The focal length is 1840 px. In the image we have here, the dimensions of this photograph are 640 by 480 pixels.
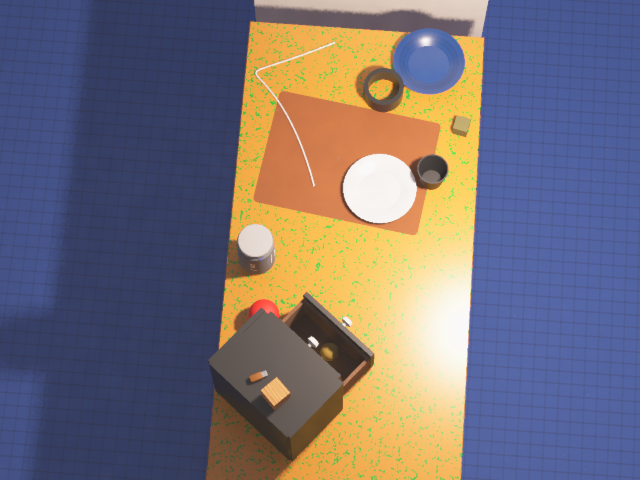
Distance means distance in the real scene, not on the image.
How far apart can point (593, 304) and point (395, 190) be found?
0.872 meters

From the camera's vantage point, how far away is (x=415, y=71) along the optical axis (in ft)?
14.888

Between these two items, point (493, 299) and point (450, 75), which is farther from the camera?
point (493, 299)

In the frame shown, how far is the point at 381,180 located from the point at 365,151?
3.37 inches

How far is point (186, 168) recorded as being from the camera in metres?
5.159

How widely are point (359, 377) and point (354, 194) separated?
458mm

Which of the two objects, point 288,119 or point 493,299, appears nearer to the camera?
point 288,119

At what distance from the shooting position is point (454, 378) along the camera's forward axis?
4.301 metres

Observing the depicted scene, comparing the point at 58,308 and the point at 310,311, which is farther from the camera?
the point at 58,308

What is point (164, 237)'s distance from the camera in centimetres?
509.7

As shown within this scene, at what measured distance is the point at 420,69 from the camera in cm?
453.9

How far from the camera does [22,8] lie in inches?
209.19

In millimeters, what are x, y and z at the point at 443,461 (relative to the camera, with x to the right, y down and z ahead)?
(285, 512, 4240)

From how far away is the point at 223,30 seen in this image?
5.290 metres

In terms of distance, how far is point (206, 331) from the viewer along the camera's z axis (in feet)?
16.446

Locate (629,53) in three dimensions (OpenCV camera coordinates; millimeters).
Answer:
(887, -535, 5264)

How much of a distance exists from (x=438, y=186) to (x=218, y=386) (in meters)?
0.732

